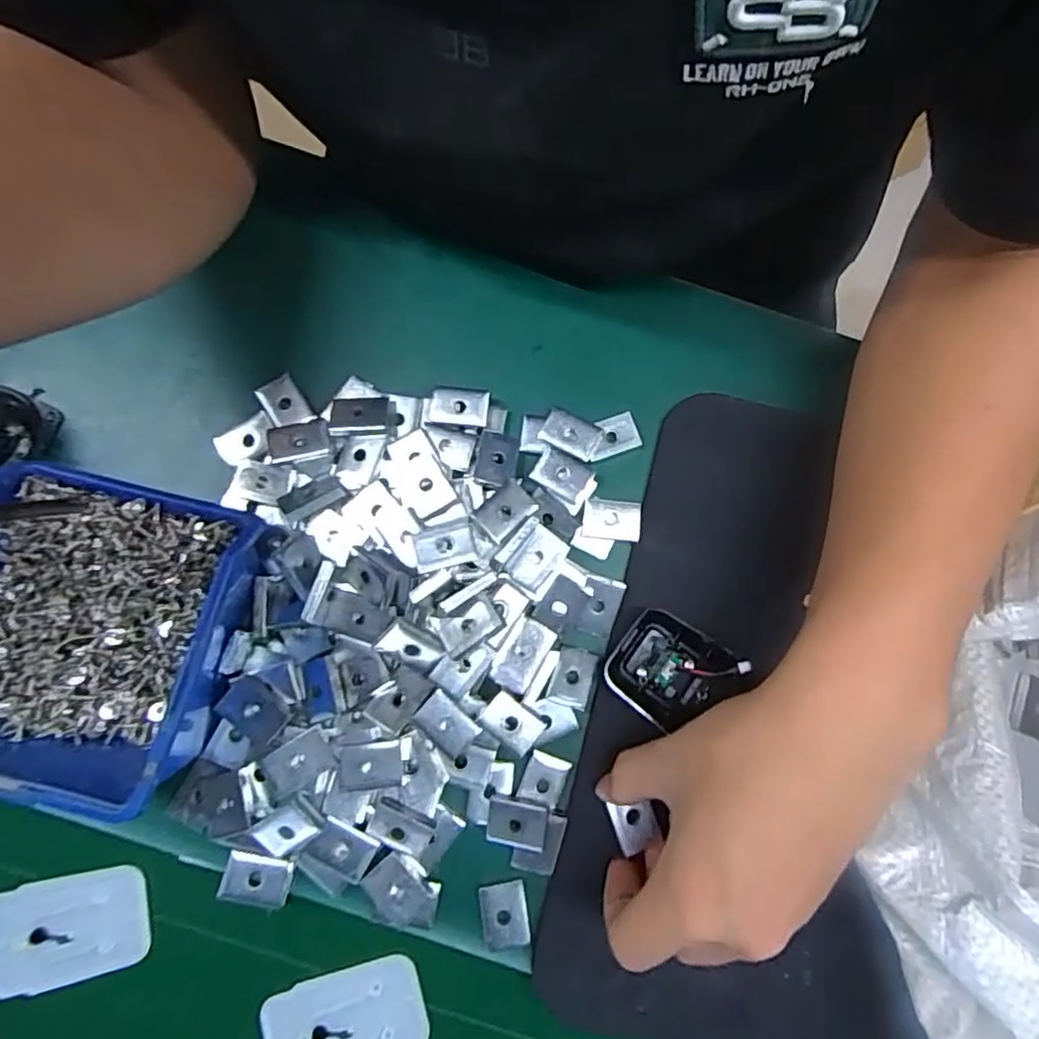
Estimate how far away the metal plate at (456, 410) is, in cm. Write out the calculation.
Opposite edges: (425, 404), (488, 411)
Real size ~ 3.2 cm
Size in the image = sqrt((488 - 425)**2 + (411 - 404)**2) = 63 px
Focal length ~ 630 px
Depth = focal length * real size / size in the image = 630 * 3.2 / 63 = 32.0 cm
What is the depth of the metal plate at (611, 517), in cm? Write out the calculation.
Opposite edges: (582, 519), (641, 519)
Real size ~ 2.9 cm
Size in the image = 641 - 582 = 59 px
Depth = focal length * real size / size in the image = 630 * 2.9 / 59 = 31.0 cm
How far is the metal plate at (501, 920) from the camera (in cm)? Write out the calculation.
Opposite edges: (499, 883), (508, 950)
Real size ~ 3.0 cm
Size in the image = sqrt((508 - 499)**2 + (950 - 883)**2) = 68 px
Depth = focal length * real size / size in the image = 630 * 3.0 / 68 = 27.8 cm
